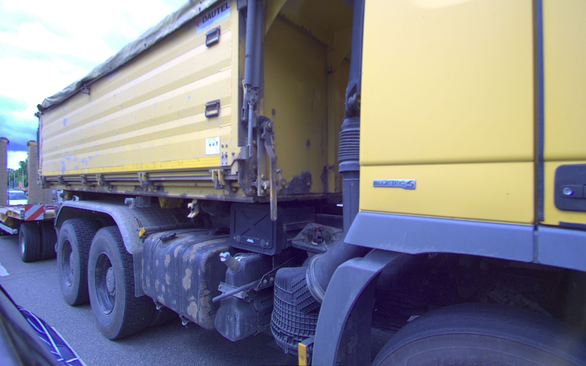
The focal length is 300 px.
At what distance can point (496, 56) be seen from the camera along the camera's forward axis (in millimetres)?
1006

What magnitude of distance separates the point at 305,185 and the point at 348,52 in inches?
38.9

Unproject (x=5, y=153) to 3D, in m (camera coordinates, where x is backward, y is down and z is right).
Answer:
(-12.46, -1.11, -11.59)

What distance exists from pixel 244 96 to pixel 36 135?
15.8 ft

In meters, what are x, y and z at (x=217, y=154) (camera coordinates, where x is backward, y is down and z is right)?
(-1.98, -0.17, -0.46)

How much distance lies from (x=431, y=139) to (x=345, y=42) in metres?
0.50

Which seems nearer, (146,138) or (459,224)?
(146,138)

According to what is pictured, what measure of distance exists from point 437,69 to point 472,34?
160mm

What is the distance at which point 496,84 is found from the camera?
3.39ft

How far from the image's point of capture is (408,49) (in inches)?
51.0

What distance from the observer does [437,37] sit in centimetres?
116

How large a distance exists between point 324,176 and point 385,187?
90 cm

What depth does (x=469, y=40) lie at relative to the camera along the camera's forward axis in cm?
110

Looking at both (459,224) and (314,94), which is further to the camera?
(459,224)

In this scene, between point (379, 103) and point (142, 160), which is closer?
point (142, 160)

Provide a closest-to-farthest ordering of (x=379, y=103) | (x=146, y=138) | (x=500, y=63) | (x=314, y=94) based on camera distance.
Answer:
(x=500, y=63)
(x=146, y=138)
(x=314, y=94)
(x=379, y=103)

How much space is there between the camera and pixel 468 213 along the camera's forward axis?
3.00 m

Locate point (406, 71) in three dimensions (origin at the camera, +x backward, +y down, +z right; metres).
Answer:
(-1.30, -0.46, 0.50)

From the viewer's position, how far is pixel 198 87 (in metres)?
1.68

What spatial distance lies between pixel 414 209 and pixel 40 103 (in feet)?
16.2

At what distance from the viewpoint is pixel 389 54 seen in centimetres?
139

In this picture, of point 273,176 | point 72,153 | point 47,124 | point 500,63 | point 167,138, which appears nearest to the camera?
point 500,63

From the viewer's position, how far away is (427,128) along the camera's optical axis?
1246mm
